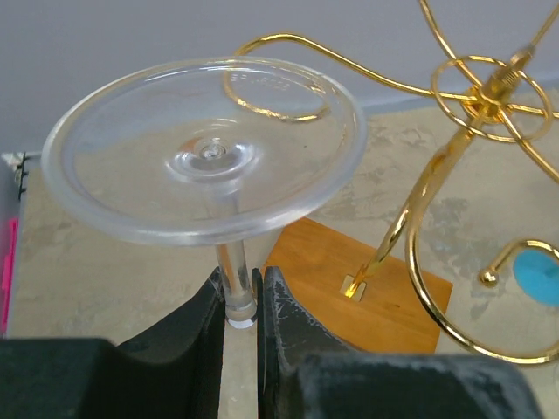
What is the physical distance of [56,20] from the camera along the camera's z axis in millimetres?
402

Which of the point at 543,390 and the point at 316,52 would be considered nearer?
the point at 543,390

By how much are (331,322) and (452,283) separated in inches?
6.66

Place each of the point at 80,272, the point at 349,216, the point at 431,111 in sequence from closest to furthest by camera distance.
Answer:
the point at 80,272
the point at 349,216
the point at 431,111

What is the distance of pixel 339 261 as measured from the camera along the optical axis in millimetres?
455

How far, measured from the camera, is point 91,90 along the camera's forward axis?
1.587 ft

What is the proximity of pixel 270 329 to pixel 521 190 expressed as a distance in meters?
0.580

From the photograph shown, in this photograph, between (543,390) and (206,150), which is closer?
(206,150)

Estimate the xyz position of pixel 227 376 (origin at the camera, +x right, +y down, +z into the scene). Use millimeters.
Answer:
(-56, 179, 398)

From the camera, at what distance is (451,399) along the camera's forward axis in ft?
0.104

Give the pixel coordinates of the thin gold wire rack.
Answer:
(493, 87)

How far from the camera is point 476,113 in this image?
181 millimetres

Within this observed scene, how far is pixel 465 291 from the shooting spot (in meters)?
0.463

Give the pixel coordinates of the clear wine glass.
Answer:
(205, 157)

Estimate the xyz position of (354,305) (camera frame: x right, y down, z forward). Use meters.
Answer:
(0.085, 0.110, 0.427)

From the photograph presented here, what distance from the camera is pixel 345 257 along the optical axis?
18.02 inches

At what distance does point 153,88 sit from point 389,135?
1.698 feet

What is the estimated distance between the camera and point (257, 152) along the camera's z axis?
4.48 inches

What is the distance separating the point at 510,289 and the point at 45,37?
626mm
